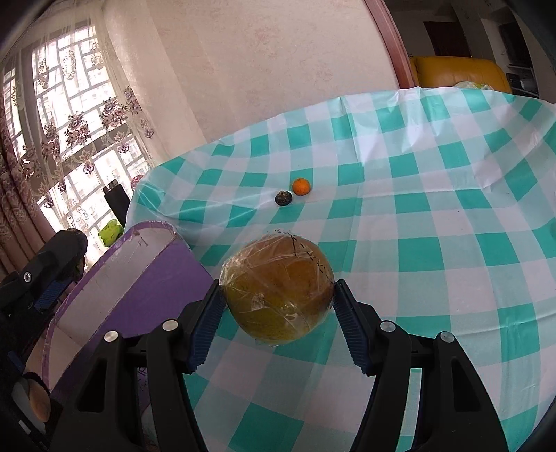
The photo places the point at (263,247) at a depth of five inches.
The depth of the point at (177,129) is thirty-five inches.
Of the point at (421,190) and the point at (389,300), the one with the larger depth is the point at (421,190).
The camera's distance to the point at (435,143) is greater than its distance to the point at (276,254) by eight inches.
